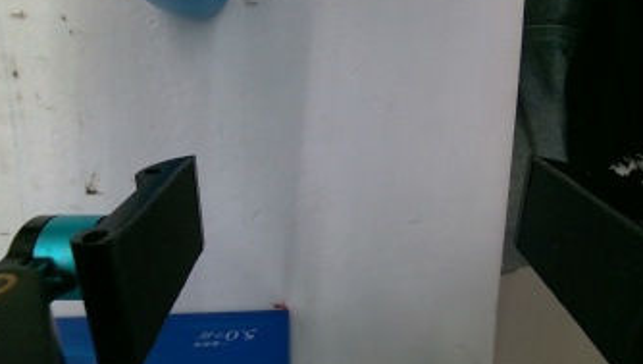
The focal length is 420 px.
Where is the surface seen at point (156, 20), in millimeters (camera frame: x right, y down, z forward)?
(-92, -91, 231)

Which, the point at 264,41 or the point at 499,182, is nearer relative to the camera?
the point at 264,41

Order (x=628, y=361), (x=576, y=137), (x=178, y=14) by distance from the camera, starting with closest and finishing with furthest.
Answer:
1. (x=628, y=361)
2. (x=178, y=14)
3. (x=576, y=137)

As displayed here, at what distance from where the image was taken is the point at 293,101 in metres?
0.247

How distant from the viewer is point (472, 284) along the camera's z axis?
0.919 feet

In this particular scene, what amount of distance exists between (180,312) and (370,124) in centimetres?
16.9

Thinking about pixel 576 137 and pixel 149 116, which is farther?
pixel 576 137

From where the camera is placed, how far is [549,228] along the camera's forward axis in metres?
0.092

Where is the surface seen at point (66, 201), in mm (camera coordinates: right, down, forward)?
(-152, 11, 249)

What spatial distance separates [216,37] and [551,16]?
0.284 meters

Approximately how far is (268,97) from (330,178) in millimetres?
61

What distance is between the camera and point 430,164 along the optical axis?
261 millimetres

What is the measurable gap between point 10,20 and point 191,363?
209 millimetres

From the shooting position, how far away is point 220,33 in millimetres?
236

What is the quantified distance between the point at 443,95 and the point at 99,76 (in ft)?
0.661

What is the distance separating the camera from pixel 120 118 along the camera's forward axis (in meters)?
0.241

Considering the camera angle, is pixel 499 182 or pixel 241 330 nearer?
pixel 241 330

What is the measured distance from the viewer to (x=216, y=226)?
259mm

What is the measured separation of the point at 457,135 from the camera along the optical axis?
259 millimetres

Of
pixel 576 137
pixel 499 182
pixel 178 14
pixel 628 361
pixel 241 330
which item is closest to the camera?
pixel 628 361

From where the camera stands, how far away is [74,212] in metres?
0.251

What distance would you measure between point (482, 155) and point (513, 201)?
13.5 cm

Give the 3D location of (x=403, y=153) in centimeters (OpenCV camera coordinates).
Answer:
(5.1, -1.8, 25.8)
